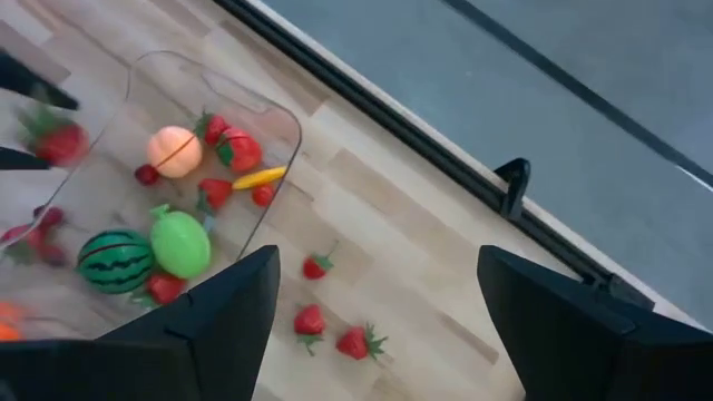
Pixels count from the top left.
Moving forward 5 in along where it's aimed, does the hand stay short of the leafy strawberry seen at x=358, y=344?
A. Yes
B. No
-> A. Yes
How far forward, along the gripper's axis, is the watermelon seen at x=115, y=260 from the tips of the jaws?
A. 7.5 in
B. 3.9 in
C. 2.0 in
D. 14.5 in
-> A. 7.5 in
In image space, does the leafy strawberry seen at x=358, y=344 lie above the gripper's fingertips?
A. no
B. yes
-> A. no
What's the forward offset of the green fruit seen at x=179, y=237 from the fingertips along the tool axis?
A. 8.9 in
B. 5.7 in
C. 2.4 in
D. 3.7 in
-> A. 8.9 in
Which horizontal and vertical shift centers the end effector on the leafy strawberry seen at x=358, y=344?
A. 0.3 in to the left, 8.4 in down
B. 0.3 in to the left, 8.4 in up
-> A. 0.3 in to the left, 8.4 in down
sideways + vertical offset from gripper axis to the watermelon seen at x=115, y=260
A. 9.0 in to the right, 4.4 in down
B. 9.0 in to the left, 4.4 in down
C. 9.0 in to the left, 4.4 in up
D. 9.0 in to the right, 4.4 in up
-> B. 9.0 in to the left, 4.4 in down
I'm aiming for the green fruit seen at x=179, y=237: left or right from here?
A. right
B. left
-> B. left
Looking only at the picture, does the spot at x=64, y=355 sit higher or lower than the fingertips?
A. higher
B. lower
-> B. lower
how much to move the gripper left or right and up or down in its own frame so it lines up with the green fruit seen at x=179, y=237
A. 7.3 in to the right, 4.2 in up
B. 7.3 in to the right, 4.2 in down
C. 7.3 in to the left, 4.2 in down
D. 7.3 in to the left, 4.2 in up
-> C. 7.3 in to the left, 4.2 in down
